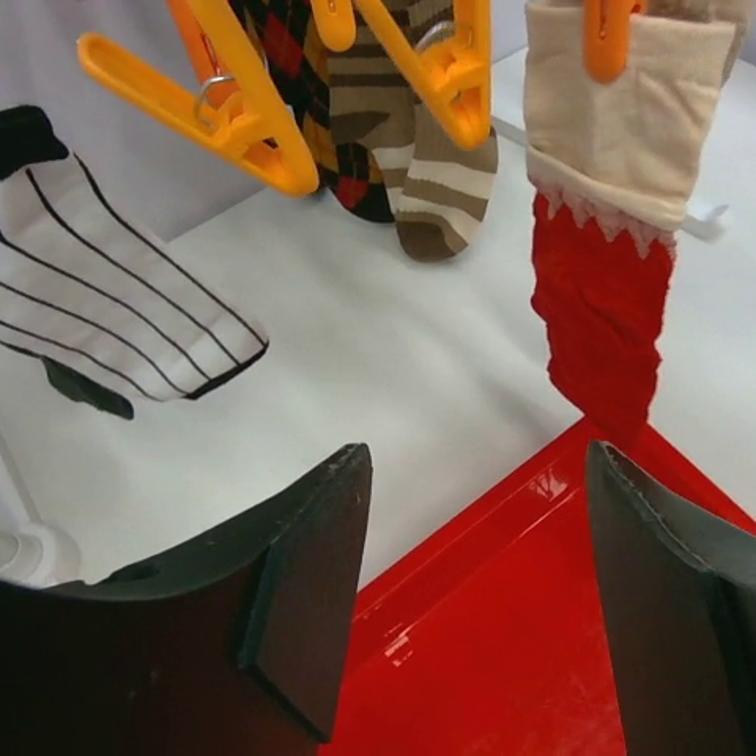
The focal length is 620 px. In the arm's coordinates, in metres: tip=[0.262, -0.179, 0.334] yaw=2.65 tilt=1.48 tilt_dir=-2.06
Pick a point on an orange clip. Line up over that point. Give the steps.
Orange clip: pixel (608, 66)
Spot straight below the gripper: (497, 678)
Offset right in the picture ~ 0.046 m
Offset up in the picture ~ 0.137 m
Picture right, in the arm's axes = (cos(yaw), sin(yaw)) = (cos(2.65), sin(2.65)) = (-0.882, 0.472)
Picture up, in the arm's axes = (-sin(yaw), cos(yaw)) = (-0.472, -0.882)
Move = offset right * picture right + offset up * picture up = 0.046 * (-0.882, 0.472) + 0.137 * (-0.472, -0.882) = (-0.105, -0.099) m
Goal = tip + move = (0.262, -0.179) + (-0.105, -0.099) = (0.157, -0.278) m
Length of the move = sqrt((-0.105)**2 + (-0.099)**2) = 0.144 m
Already lined up (within 0.02 m)? 0.144 >= 0.02, so no
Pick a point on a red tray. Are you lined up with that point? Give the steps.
Red tray: pixel (479, 657)
Spot straight below the gripper: (497, 678)
Offset right in the picture ~ -0.012 m
Offset up in the picture ~ 0.014 m
Picture right, in the arm's axes = (cos(yaw), sin(yaw)) = (cos(2.65), sin(2.65)) = (-0.882, 0.472)
Picture up, in the arm's axes = (-sin(yaw), cos(yaw)) = (-0.472, -0.882)
Move = offset right * picture right + offset up * picture up = -0.012 * (-0.882, 0.472) + 0.014 * (-0.472, -0.882) = (0.004, -0.018) m
Goal = tip + move = (0.262, -0.179) + (0.004, -0.018) = (0.266, -0.197) m
Length of the move = sqrt(0.004**2 + (-0.018)**2) = 0.018 m
Lined up (within 0.02 m)? 0.018 < 0.02, so yes
